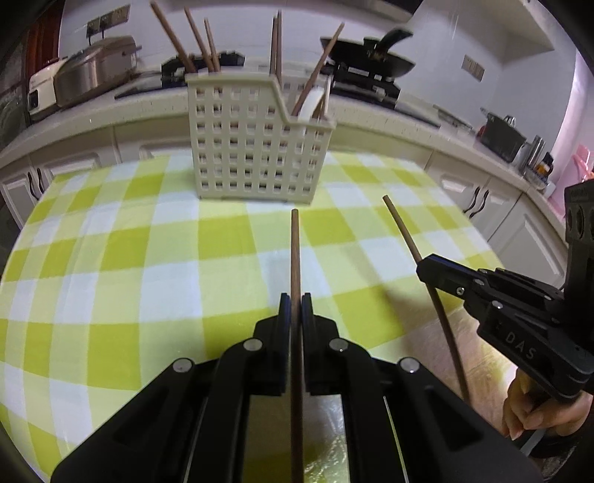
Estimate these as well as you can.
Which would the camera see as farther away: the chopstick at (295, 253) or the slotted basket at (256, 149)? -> slotted basket
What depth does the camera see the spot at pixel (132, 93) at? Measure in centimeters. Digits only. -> 31.2
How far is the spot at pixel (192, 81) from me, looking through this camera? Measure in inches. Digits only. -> 6.0
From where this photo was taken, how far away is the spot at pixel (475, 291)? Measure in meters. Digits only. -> 0.104
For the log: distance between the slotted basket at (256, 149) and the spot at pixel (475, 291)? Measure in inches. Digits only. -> 8.8
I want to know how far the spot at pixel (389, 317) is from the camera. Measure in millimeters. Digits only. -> 193
